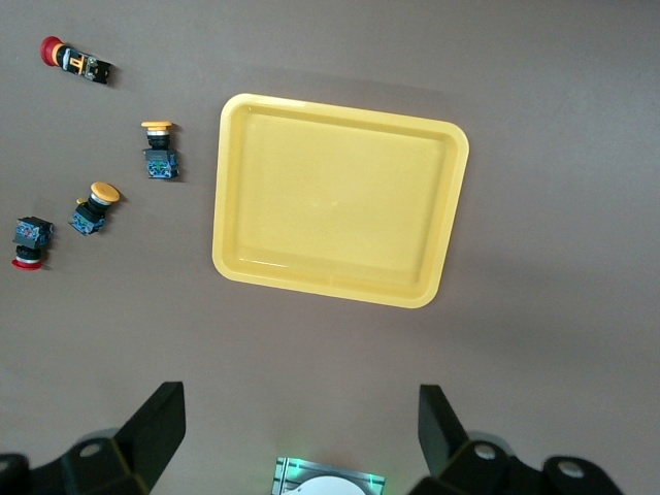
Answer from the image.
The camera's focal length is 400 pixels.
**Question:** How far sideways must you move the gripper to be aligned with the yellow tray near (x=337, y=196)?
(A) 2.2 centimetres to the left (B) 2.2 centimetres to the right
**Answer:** (B)

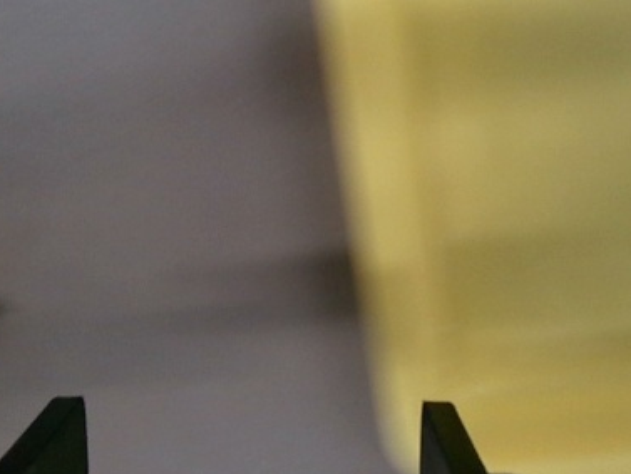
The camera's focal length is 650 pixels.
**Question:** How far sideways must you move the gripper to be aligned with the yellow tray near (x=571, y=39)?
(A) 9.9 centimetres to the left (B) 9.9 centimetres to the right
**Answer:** (B)

